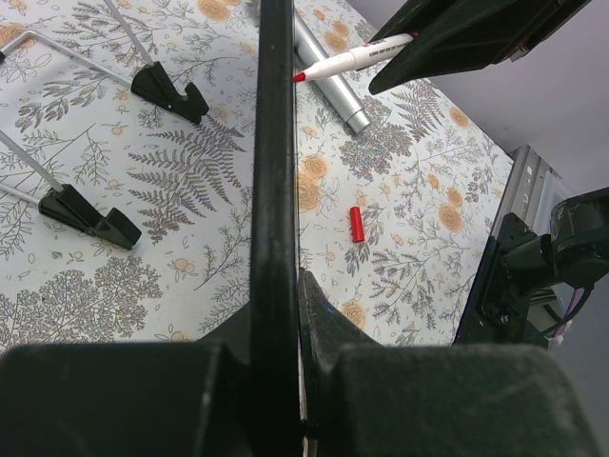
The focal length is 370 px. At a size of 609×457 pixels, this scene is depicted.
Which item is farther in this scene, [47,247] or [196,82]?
[196,82]

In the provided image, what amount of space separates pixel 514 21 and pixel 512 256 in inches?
14.44

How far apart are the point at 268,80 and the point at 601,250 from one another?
443mm

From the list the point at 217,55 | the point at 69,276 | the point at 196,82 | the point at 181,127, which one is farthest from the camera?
the point at 217,55

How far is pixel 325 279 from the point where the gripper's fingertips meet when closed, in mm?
225

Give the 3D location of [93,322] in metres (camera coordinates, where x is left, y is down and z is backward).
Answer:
(0.148, 0.066, -0.270)

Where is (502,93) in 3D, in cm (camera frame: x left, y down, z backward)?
(-35.2, -23.6, -63.2)

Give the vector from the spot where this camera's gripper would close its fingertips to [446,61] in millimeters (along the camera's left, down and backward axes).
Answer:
(-88, -116, -64)

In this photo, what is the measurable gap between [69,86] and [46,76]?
2.0cm

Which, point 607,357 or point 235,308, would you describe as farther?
point 607,357

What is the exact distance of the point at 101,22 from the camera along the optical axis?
0.379 meters

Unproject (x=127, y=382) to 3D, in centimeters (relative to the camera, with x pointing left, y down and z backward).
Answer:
(1.4, 1.3, -3.2)

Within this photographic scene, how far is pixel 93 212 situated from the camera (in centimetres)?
27.3

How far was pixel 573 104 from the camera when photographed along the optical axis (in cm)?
59.1

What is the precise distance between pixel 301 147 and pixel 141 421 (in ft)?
1.367

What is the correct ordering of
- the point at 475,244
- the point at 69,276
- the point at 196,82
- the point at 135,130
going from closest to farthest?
the point at 69,276
the point at 135,130
the point at 196,82
the point at 475,244

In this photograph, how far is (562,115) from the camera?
609mm

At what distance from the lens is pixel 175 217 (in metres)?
0.329

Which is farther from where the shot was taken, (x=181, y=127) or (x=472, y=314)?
(x=472, y=314)

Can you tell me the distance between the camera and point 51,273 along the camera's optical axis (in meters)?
0.271

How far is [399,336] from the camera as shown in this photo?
0.381 metres

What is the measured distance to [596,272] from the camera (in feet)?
1.294

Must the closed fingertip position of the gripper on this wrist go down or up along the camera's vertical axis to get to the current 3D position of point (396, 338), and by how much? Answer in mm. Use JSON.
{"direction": "down", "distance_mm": 90}

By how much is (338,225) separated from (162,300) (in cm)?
19.8

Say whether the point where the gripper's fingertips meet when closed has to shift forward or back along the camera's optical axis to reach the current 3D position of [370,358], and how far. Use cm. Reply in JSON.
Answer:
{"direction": "back", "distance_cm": 11.7}

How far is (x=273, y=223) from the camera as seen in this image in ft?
0.223

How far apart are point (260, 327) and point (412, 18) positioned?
190 mm
